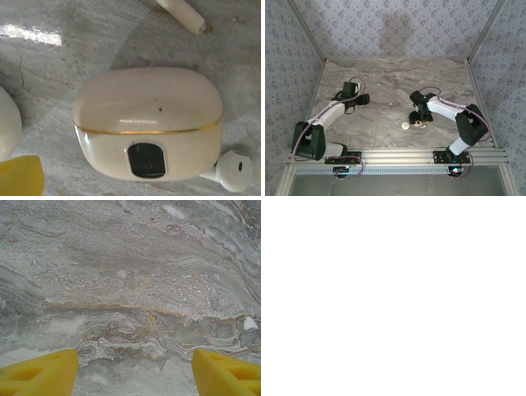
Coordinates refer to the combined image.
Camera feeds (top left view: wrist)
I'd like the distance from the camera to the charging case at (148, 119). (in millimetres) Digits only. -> 88
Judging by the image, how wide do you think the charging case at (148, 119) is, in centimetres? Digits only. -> 5.1
